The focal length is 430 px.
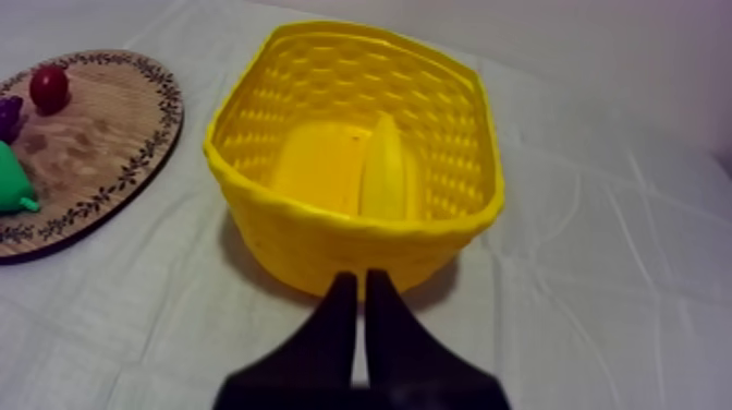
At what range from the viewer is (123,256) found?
0.887 ft

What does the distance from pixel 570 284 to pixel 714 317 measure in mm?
216

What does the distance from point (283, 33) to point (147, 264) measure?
0.211 meters

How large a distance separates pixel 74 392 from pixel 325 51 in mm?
333

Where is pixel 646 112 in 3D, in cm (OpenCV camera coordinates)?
(46.9, -16.4, 62.1)

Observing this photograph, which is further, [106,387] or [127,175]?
[127,175]

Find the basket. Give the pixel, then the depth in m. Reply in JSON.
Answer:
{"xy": [327, 234], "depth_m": 0.210}

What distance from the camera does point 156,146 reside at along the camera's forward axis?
333mm

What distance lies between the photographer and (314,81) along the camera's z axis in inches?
14.72

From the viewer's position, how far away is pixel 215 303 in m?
0.268

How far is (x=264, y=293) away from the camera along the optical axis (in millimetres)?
282

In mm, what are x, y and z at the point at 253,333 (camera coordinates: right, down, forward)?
(-82, 83, 261)

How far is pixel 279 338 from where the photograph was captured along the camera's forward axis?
0.860ft

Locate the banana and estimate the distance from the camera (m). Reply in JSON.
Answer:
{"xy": [383, 169], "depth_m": 0.378}

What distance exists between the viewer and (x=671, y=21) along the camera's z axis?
1.669ft

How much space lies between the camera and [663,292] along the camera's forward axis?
365 mm

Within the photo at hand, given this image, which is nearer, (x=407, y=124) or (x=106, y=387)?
(x=106, y=387)

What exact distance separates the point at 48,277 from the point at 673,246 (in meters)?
0.625

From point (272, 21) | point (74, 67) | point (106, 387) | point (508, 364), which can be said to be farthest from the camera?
point (272, 21)
